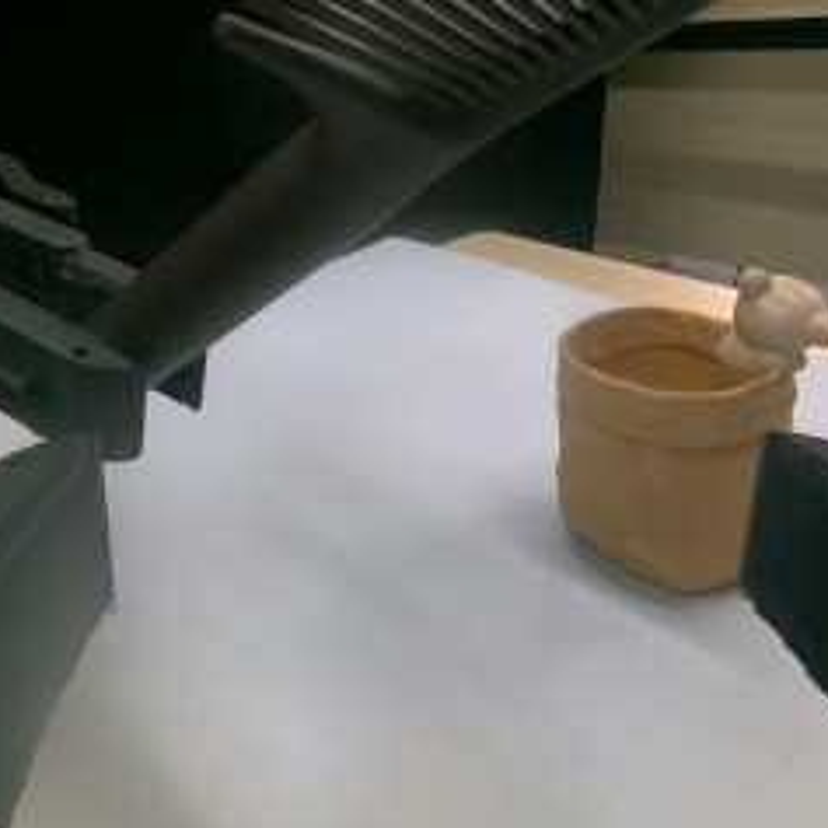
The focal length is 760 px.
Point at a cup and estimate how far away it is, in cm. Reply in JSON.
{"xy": [672, 417], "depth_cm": 23.5}
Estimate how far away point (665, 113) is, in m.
1.529
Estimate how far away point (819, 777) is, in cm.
20.4
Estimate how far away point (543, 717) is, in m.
0.231
